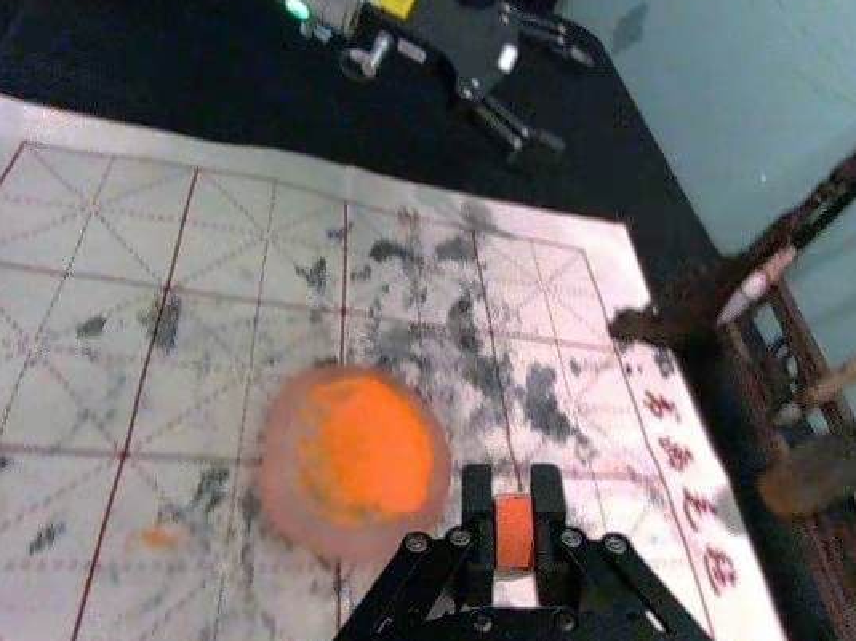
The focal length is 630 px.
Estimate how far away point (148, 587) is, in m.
0.254
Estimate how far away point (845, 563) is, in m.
0.310
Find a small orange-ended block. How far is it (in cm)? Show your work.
Location: (514, 528)
Edges: (515, 494), (515, 568)
Apparent size = 568 − 494 = 74 px
True size ≈ 1.7 cm
Distance from the camera = focal length × true size ÷ apparent size = 630 × 1.7 ÷ 74 = 14.5 cm
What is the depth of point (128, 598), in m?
0.250
